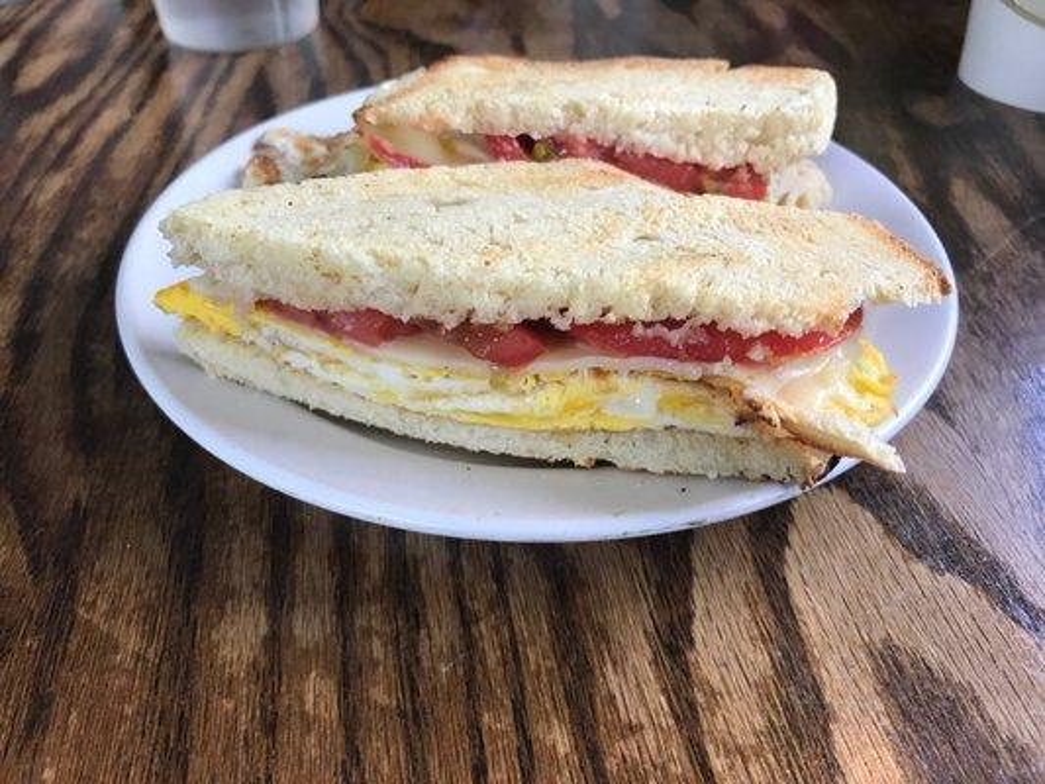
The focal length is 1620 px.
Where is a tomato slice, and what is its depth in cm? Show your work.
Position in the image: (706, 342)
Endpoints: (571, 334), (851, 334)
Size in pixels = 851 - 571 = 280 px
Actual size ≈ 5.8 cm
Distance from the camera = focal length · actual size / size in pixels = 1620 · 5.8 / 280 = 33.6 cm
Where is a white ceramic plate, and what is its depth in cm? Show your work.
Position in the image: (457, 473)
Endpoints: (140, 379), (928, 396)
Size in pixels = √((928 - 140)² + (396 - 379)²) = 788 px
Actual size ≈ 16.0 cm
Distance from the camera = focal length · actual size / size in pixels = 1620 · 16.0 / 788 = 32.9 cm
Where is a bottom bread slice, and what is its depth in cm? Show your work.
Position in the image: (514, 440)
Endpoints: (185, 351), (820, 475)
Size in pixels = √((820 - 185)² + (475 - 351)²) = 647 px
Actual size ≈ 13.5 cm
Distance from the camera = focal length · actual size / size in pixels = 1620 · 13.5 / 647 = 33.8 cm
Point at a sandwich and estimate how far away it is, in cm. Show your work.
Position in the image: (555, 314)
Endpoints: (161, 291), (885, 361)
Size in pixels = √((885 - 161)² + (361 - 291)²) = 727 px
Actual size ≈ 15.3 cm
Distance from the camera = focal length · actual size / size in pixels = 1620 · 15.3 / 727 = 34.1 cm
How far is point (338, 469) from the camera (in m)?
0.324
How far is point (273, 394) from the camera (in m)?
0.352
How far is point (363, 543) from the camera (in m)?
0.338
